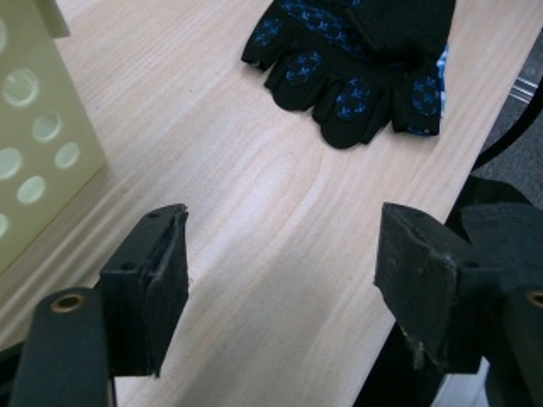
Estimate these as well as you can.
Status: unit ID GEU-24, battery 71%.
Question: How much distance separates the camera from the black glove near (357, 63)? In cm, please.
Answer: The range from the camera to the black glove near (357, 63) is 16.2 centimeters.

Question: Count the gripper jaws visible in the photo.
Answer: two

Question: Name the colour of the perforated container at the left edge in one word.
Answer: yellow

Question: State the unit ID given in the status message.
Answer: GEU-24

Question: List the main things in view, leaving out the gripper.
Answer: glove, perforated container, wooden table

